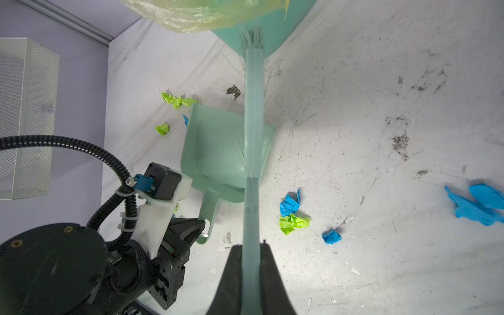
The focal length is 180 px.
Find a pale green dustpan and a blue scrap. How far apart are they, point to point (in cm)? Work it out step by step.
Pale green dustpan: pixel (212, 162), depth ≈ 31.5 cm
Blue scrap: pixel (289, 206), depth ≈ 25.5 cm
Gap in the image plane ≈ 13.5 cm
Depth gap = 31.5 - 25.5 = 6.0 cm
Distance = √(gap in the image plane² + depth gap²) = √(13.5² + 6.0²) = 14.8 cm
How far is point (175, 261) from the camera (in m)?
0.195
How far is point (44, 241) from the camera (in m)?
0.115
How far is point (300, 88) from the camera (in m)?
0.265
